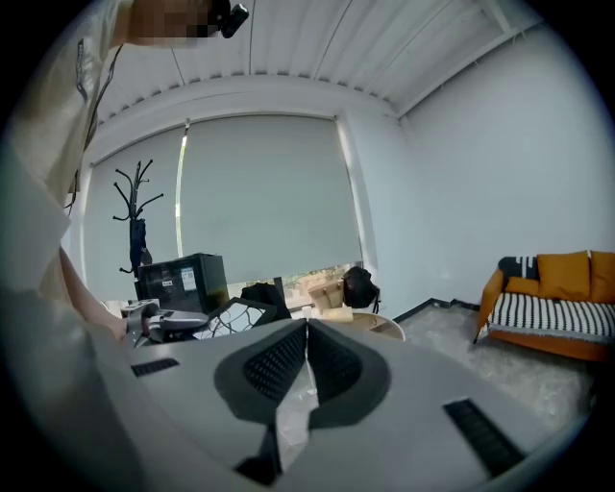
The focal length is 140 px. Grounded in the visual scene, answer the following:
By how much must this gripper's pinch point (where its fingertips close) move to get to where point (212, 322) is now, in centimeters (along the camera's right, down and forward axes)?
(-16.7, 8.6, 10.8)

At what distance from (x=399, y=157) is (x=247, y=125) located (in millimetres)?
1841

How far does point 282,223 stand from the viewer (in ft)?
4.256

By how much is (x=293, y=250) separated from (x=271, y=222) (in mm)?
322

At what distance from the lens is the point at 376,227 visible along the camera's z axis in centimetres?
133.0

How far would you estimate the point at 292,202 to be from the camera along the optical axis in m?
1.332

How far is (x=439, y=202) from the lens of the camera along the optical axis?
143.4cm

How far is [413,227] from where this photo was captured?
150.5 cm

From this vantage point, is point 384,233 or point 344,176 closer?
point 384,233

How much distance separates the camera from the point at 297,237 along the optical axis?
133.2cm

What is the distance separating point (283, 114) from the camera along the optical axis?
1.334 metres

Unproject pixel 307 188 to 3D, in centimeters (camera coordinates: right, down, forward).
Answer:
(-1.4, -55.8, 137.9)

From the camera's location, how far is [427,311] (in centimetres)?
146.9

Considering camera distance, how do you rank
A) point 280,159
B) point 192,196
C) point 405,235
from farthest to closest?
point 405,235 > point 280,159 > point 192,196

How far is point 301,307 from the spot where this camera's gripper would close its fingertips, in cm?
142.3

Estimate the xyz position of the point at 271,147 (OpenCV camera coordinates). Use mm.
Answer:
(-386, -996, 1291)

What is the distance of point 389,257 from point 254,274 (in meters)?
1.318

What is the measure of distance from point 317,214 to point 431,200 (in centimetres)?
155.6

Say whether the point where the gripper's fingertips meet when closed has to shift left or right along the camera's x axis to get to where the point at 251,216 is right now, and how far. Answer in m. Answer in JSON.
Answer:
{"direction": "left", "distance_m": 0.509}

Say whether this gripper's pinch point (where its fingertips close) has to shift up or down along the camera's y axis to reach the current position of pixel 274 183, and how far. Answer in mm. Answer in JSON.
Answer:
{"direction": "up", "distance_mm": 641}

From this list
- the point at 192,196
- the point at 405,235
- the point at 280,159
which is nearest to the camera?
the point at 192,196

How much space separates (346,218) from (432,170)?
4.532ft

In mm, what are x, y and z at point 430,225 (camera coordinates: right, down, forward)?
(1619, -266, 1598)

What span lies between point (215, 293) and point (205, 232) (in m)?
0.676

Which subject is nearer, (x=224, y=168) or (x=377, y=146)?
(x=224, y=168)

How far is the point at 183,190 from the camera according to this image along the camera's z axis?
105.0 cm
